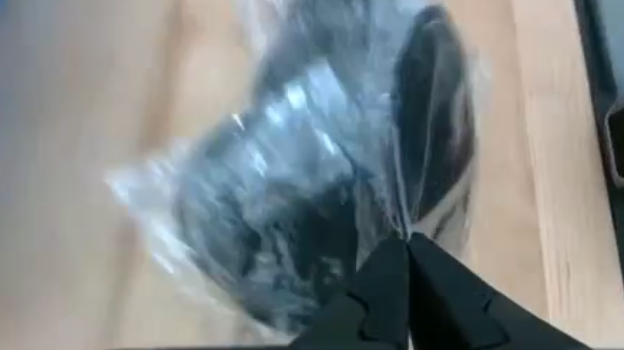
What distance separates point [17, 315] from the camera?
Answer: Looks like 177 mm.
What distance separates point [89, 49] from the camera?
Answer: Looks like 217 mm.
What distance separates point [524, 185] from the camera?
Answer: Looks like 225 mm.
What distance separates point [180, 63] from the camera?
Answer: Looks like 221 mm.
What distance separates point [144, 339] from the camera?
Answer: Looks like 180 mm.
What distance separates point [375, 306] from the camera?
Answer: Looks like 70 mm.
